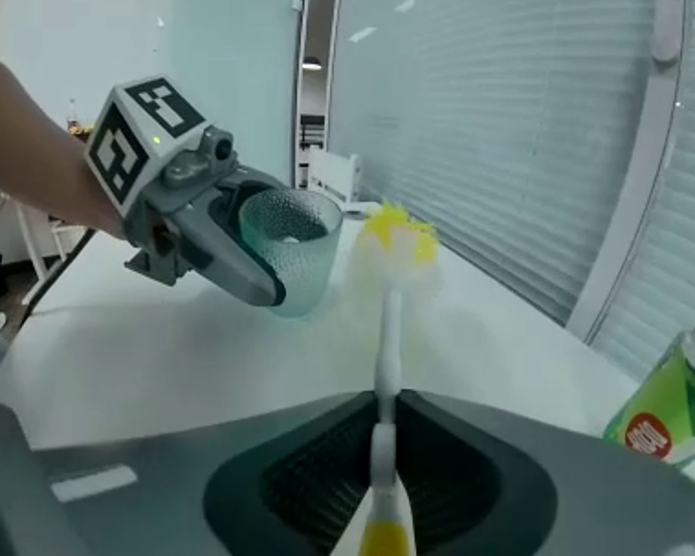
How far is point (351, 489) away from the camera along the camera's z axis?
87 millimetres

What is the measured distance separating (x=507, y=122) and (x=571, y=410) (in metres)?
0.409

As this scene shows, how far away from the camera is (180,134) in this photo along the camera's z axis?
0.539 feet

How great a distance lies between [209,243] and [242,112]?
2.042 meters

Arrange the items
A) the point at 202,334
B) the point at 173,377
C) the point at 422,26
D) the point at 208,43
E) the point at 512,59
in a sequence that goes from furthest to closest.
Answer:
the point at 208,43, the point at 422,26, the point at 512,59, the point at 202,334, the point at 173,377

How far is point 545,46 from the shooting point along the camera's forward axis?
0.807 ft

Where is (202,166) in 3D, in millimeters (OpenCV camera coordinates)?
(-112, -82, 191)

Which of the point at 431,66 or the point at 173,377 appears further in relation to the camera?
the point at 431,66

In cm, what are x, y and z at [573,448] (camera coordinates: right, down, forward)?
(5.2, 4.3, 4.7)

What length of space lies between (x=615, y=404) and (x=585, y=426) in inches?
2.05

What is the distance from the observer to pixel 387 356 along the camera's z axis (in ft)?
0.379

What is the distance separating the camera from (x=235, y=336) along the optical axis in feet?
0.854

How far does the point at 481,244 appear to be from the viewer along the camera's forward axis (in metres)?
0.456

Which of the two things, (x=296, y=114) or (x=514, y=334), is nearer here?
(x=514, y=334)

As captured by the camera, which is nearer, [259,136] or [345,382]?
[345,382]

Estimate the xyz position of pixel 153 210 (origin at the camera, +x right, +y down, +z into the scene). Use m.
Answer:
(-0.133, -0.043, 0.168)

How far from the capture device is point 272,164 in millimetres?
2012

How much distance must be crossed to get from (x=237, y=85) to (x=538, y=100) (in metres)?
2.001

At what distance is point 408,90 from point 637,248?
1.917ft

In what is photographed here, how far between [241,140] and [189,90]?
1.634 ft

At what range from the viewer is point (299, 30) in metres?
1.522

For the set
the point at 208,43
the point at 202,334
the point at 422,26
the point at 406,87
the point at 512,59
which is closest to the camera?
the point at 202,334

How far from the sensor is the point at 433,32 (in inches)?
17.13
